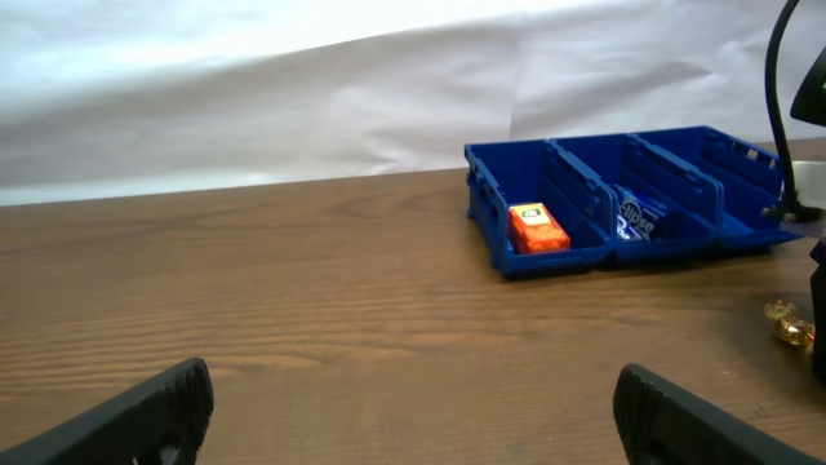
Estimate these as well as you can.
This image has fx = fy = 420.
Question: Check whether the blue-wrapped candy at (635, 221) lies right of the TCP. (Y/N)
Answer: Y

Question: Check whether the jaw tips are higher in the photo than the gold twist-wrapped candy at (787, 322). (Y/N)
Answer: N

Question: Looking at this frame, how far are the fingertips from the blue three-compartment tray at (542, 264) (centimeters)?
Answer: 31

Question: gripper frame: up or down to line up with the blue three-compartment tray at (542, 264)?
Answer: down

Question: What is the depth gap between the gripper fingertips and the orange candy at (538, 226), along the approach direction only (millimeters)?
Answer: 290

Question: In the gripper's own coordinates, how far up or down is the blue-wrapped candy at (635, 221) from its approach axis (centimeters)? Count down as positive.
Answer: 10

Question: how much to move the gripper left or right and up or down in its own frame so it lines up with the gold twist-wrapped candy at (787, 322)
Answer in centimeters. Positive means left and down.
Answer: [-28, 13]

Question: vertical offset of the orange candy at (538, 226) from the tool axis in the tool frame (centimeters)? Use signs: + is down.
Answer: 10

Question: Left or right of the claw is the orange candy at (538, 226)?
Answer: right

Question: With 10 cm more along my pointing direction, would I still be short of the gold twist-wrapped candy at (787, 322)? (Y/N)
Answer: Y

